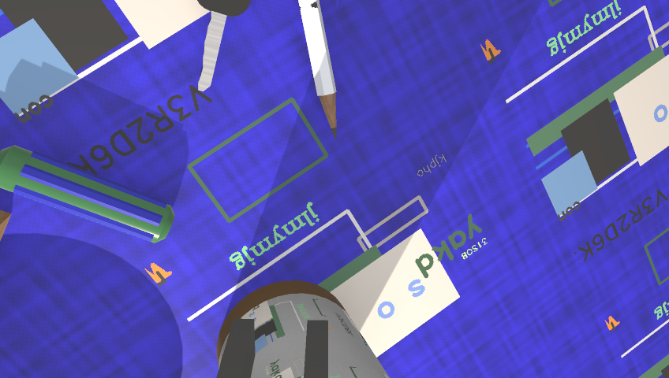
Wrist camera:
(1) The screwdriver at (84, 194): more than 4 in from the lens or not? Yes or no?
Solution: Yes
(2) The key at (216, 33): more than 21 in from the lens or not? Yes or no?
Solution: No
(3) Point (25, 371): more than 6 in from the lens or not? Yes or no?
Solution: Yes
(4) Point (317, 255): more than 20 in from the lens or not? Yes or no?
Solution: No
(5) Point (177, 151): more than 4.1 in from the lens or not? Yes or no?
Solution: Yes
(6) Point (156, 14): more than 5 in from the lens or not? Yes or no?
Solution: Yes
